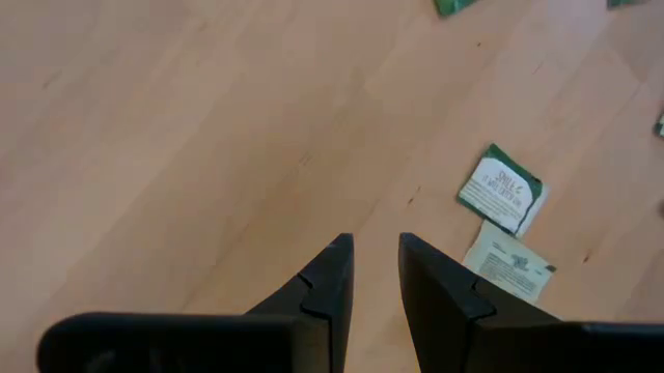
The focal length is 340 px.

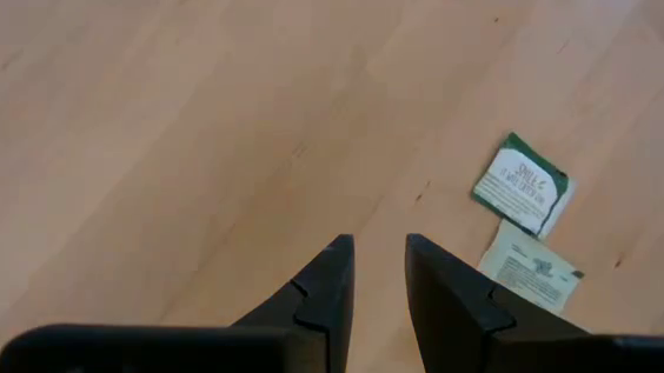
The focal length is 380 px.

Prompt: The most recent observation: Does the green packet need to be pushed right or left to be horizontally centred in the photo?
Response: Left.

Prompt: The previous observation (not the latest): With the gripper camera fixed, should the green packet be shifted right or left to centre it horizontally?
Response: Left.

